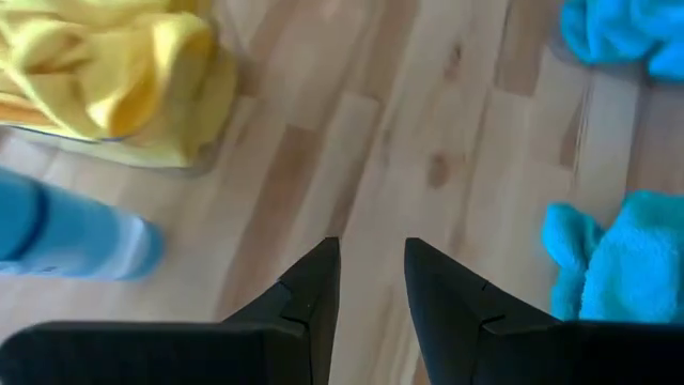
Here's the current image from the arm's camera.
For someone facing the lens head-on, which arm, right or left, would have to reach across their body to touch the white-and-blue bottle at pixel (70, 236)? Answer: left
If the gripper needs to reach the white-and-blue bottle at pixel (70, 236), does it go right or left from the camera's viewpoint? Answer: left
